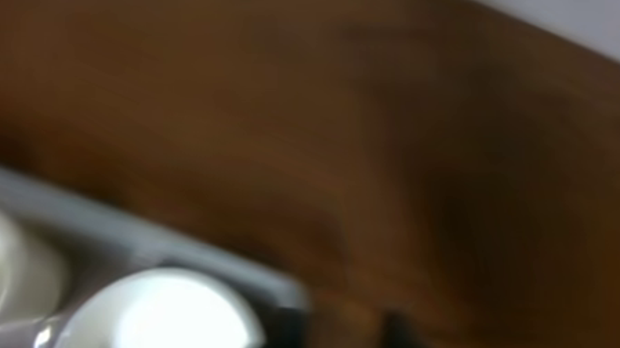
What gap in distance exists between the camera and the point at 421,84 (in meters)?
0.414

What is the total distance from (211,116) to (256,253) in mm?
122

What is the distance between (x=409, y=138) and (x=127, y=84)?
9.70 inches

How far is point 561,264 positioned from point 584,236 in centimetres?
3.7

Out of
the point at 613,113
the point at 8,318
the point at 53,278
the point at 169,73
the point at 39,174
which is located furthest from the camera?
the point at 613,113

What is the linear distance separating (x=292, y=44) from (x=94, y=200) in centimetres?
21.3

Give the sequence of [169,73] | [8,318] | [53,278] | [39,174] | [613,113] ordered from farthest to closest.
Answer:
[613,113] > [169,73] > [39,174] > [53,278] > [8,318]

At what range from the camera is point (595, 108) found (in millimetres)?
428

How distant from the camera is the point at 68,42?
393 mm

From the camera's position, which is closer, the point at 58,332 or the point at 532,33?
the point at 58,332

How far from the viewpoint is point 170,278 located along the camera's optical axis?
0.949 feet

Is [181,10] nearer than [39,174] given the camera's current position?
No

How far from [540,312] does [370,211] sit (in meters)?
0.168

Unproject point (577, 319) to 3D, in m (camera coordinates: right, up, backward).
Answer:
(0.230, -0.125, -0.367)

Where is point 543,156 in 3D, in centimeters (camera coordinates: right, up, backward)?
(21.9, 1.6, -40.7)

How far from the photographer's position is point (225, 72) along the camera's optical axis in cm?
39.9

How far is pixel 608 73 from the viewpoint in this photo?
1.447 ft

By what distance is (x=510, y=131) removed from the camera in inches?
16.16

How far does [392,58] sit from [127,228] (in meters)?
0.273

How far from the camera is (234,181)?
0.371 metres

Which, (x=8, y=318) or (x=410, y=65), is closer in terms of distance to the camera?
(x=8, y=318)

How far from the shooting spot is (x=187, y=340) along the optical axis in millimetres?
295

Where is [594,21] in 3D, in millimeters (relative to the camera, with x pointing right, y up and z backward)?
(272, 146, -412)
